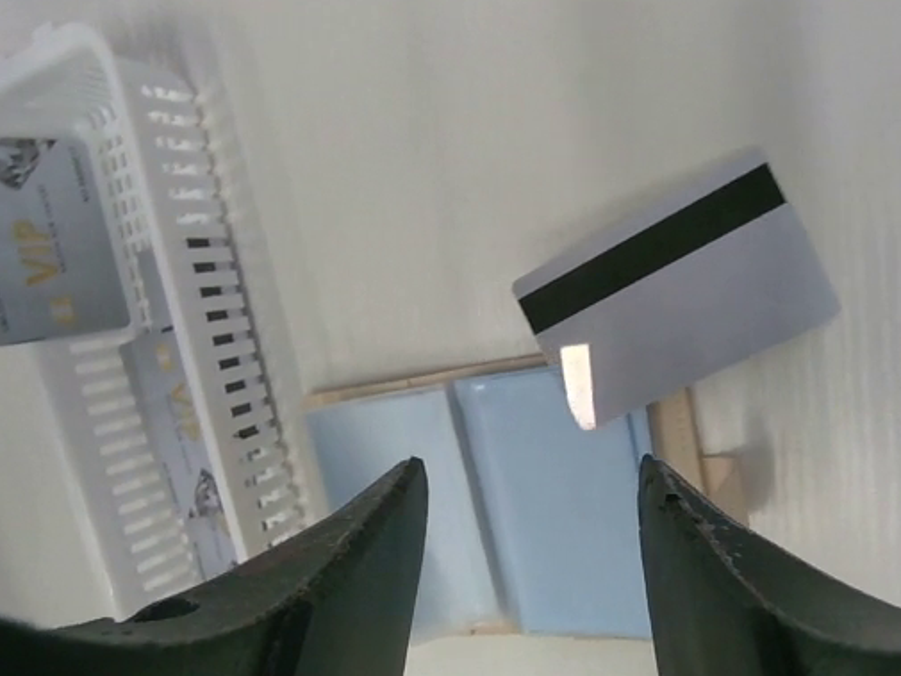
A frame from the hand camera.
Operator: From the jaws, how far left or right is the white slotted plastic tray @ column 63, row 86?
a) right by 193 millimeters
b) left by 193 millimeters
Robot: b
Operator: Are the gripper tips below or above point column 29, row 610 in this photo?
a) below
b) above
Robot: b
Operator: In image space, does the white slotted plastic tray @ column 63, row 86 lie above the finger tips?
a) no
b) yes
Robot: b
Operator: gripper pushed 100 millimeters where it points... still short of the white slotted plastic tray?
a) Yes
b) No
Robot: a
